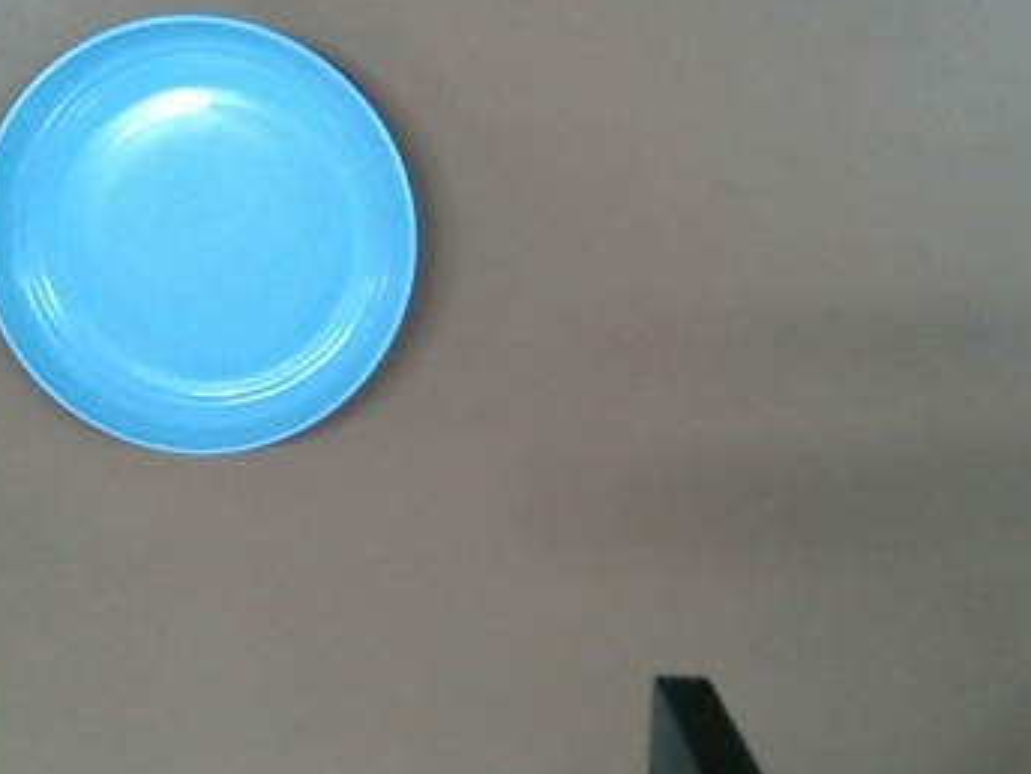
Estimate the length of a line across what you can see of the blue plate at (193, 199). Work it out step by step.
Actual span ≈ 19.8 cm
Edge pixels: (196, 16), (196, 451)
Span in the image = 451 − 16 = 435 px
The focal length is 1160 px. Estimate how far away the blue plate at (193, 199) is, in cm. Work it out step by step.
Depth = focal length × actual span / span in the image = 1160 × 19.8 / 435 = 52.8 cm
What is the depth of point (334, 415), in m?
0.552
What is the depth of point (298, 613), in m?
0.569
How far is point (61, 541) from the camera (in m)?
0.566
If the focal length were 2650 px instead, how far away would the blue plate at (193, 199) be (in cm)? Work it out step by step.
Depth = focal length × actual span / span in the image = 2650 × 19.8 / 435 = 120.6 cm
